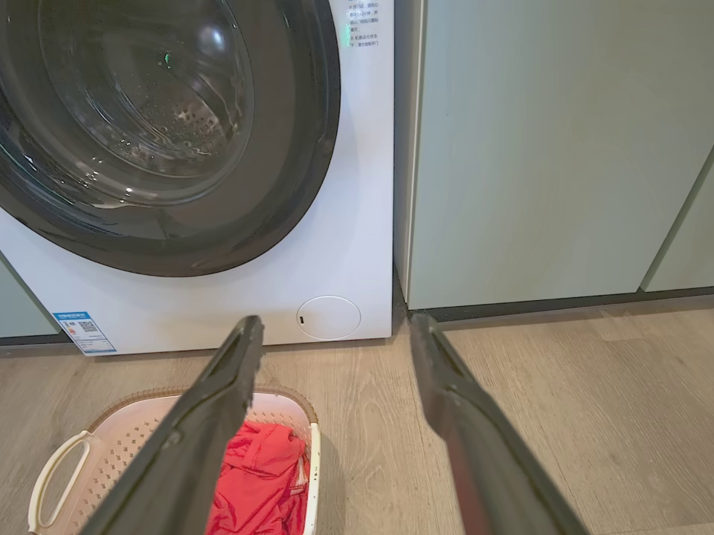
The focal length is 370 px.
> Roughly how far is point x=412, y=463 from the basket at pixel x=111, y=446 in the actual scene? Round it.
About 0.41 m
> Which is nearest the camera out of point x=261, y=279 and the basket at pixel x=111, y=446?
The basket at pixel x=111, y=446
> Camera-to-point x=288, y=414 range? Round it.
About 0.47 m
